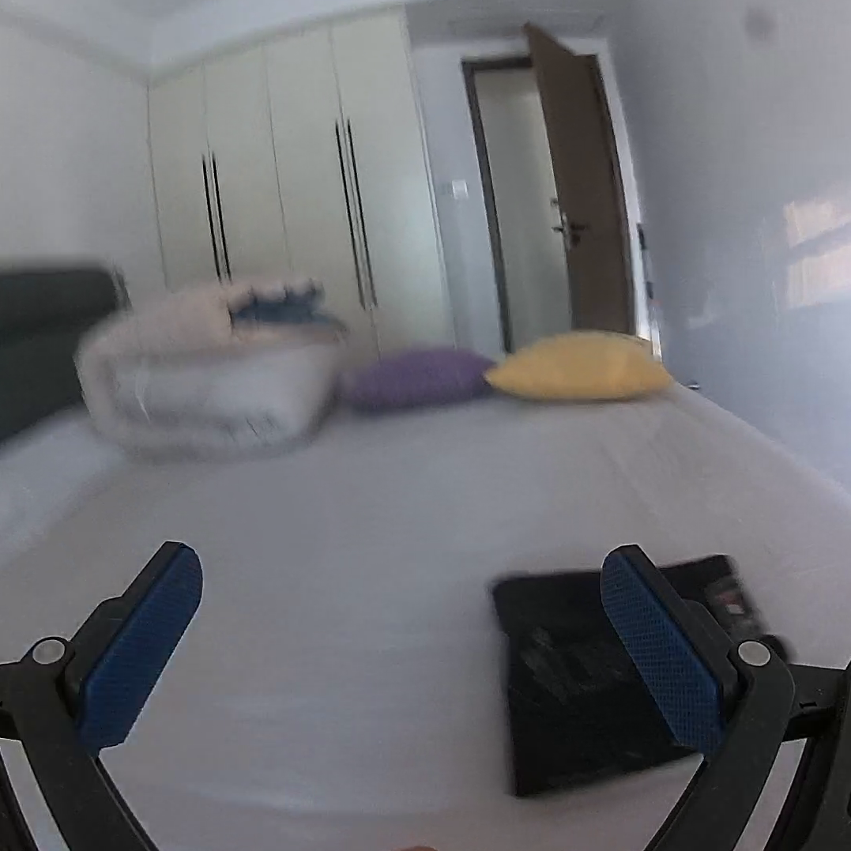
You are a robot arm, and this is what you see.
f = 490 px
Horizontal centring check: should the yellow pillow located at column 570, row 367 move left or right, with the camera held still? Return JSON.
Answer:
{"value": "left"}
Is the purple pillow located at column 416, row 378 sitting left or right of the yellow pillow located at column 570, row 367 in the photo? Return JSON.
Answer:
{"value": "left"}
